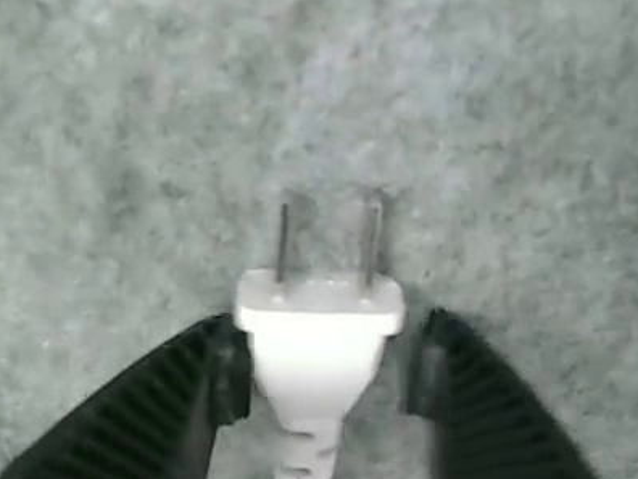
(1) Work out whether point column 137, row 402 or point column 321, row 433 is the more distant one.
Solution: Point column 321, row 433
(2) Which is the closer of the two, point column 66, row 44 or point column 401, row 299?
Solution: Point column 66, row 44
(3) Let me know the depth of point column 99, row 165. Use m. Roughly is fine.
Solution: 0.11 meters
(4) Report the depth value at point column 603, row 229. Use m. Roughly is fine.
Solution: 0.12 meters
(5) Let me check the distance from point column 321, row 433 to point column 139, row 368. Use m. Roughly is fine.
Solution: 0.04 meters
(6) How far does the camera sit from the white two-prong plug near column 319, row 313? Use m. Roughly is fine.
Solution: 0.12 meters
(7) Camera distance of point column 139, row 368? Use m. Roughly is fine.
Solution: 0.11 meters
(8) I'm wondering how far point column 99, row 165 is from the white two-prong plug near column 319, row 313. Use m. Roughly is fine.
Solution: 0.04 meters
